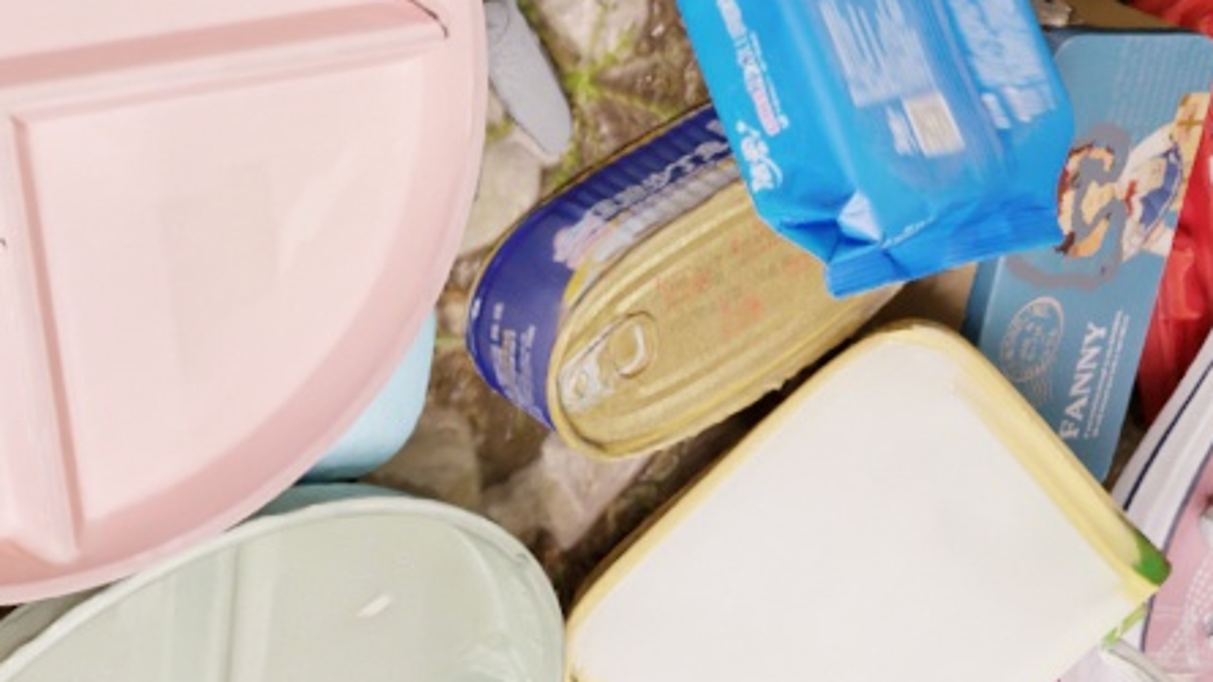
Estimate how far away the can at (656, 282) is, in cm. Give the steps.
Edges: (466, 348), (894, 288)
Physical span ≈ 12.8 cm
Span in the image = √((894 - 466)² + (348 - 288)²) = 432 px
Focal length ≈ 2500 px
Distance = focal length × physical span / span in the image = 2500 × 12.8 / 432 = 74.1 cm
